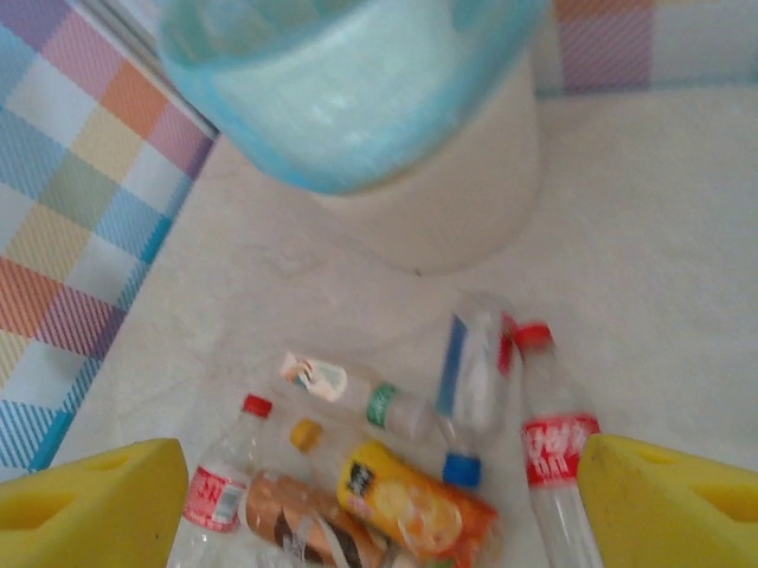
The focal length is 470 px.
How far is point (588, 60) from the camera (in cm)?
50.2
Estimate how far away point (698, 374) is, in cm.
36.1
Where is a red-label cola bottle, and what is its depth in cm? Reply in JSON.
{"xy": [559, 425], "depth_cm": 33.1}
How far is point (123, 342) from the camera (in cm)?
68.2
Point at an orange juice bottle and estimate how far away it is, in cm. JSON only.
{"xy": [441, 523], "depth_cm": 33.9}
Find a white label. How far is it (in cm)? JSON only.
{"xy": [325, 379], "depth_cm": 43.7}
